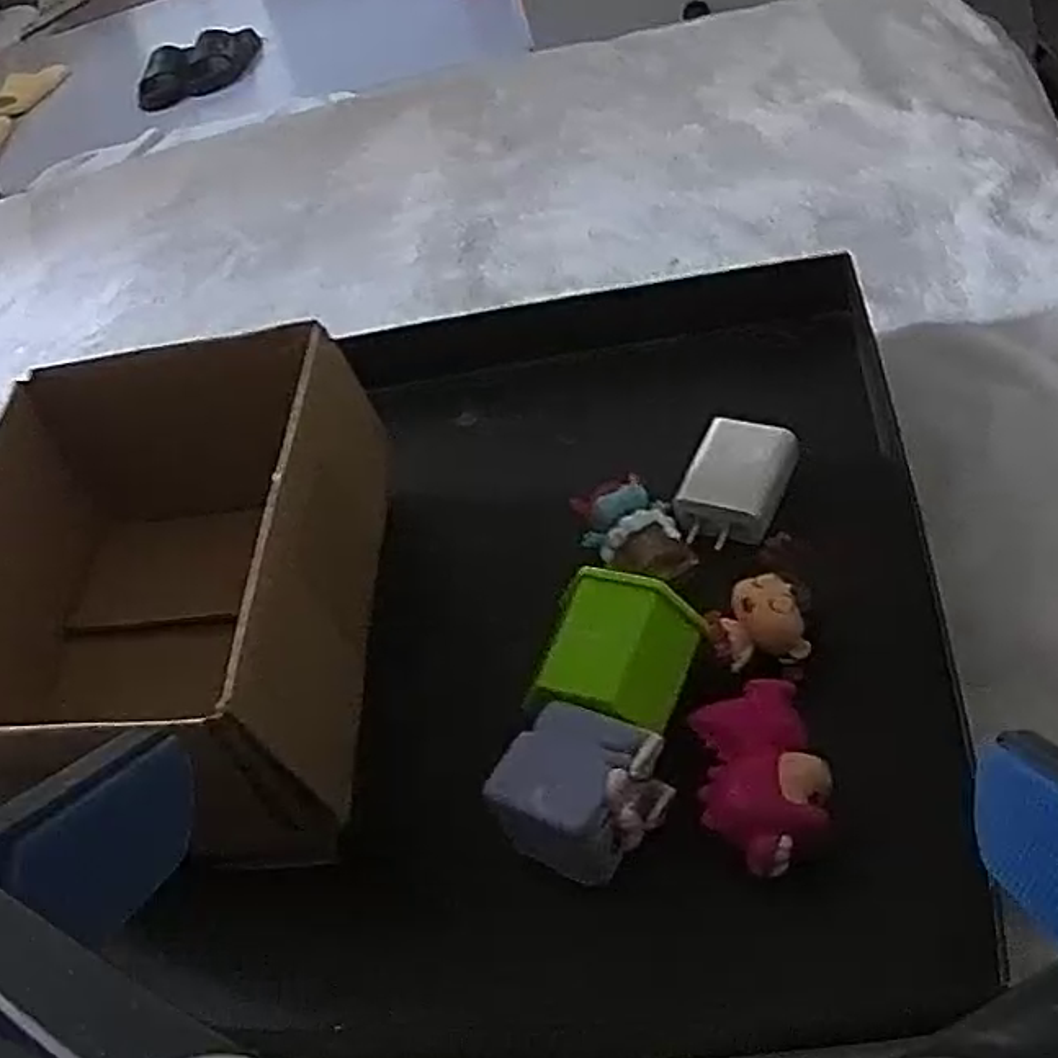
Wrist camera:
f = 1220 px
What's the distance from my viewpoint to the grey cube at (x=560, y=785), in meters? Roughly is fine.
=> around 0.35 meters
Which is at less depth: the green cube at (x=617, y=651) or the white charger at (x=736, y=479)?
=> the green cube
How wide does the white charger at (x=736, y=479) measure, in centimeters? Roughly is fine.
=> around 4 centimeters
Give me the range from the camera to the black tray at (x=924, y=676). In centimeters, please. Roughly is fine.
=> around 39 centimeters
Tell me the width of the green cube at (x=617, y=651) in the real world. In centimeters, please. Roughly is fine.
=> around 5 centimeters
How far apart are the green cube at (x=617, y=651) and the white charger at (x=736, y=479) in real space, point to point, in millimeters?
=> around 102 millimeters
